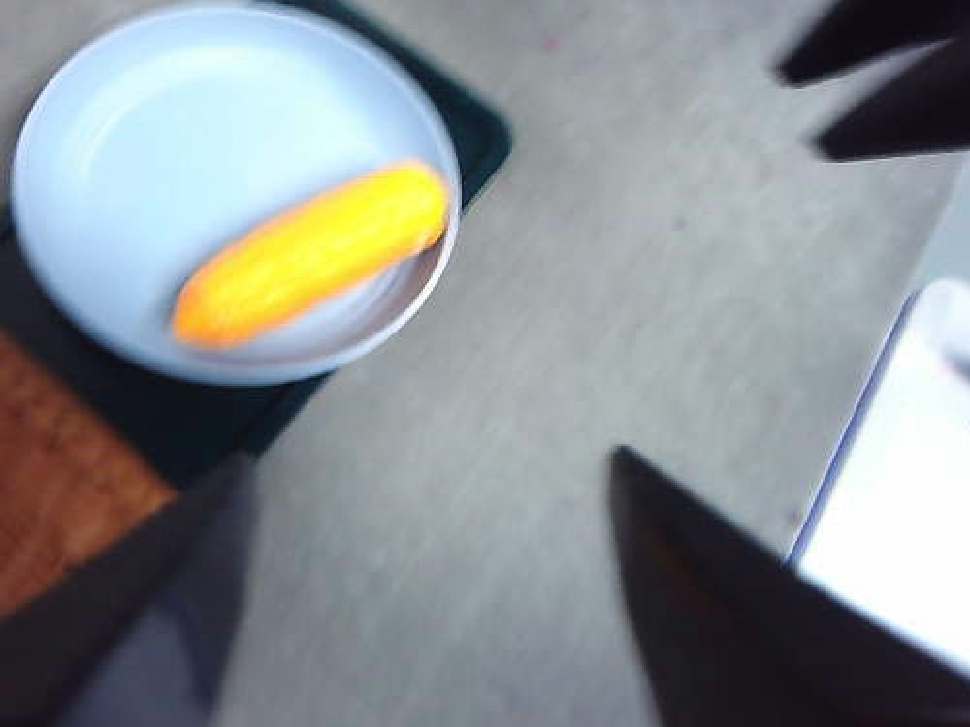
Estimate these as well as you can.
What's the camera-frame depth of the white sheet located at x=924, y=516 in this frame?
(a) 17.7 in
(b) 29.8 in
a
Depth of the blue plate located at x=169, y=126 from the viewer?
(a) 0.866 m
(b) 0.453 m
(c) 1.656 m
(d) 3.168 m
b
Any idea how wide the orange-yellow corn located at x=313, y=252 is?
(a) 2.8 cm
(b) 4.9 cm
b
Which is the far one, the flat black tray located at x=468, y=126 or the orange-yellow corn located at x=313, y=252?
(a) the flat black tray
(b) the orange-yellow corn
a
